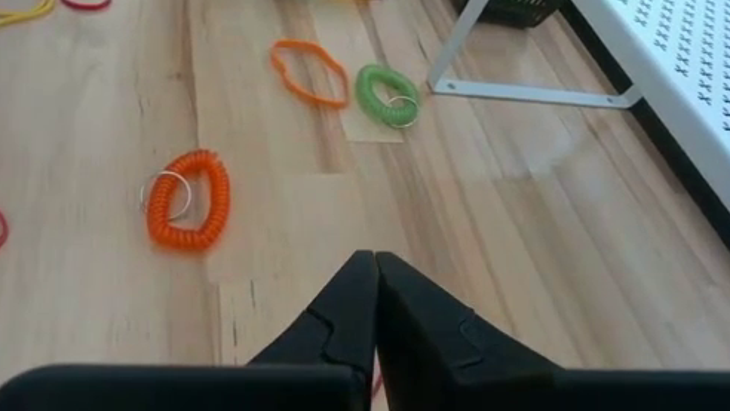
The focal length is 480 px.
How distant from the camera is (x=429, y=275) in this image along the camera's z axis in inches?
10.83

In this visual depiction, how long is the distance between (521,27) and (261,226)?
0.346m

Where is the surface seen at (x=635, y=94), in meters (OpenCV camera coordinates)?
(0.243, -0.100, 0.442)

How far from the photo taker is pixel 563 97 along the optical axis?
0.422 meters

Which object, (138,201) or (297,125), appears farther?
(297,125)

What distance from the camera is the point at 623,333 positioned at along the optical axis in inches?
11.86

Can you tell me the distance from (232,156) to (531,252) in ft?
0.638

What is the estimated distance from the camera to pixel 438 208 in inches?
12.00

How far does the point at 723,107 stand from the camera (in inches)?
7.86

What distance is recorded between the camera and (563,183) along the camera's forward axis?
1.183 ft

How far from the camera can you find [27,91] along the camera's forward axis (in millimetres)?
248

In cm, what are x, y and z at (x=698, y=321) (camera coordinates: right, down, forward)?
(21.7, 7.5, 32.9)

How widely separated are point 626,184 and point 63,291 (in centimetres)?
38.6

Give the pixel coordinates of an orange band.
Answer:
(307, 70)

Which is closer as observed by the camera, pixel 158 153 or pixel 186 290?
pixel 186 290

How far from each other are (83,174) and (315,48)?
183mm

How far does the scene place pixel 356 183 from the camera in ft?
0.961

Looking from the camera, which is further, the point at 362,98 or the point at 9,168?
the point at 362,98
